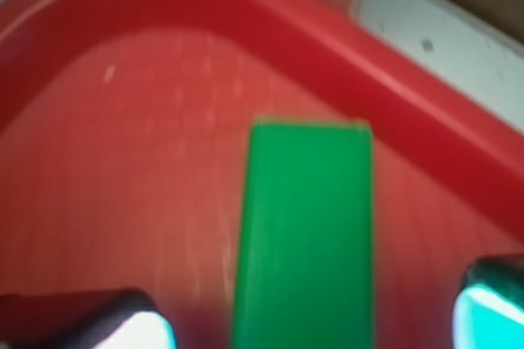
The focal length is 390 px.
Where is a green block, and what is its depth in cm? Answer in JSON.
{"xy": [301, 343], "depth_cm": 8.0}
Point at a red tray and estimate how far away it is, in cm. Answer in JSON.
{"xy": [119, 79], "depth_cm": 11.0}
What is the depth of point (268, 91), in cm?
11.2
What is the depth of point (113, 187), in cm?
10.2
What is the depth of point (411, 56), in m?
0.124
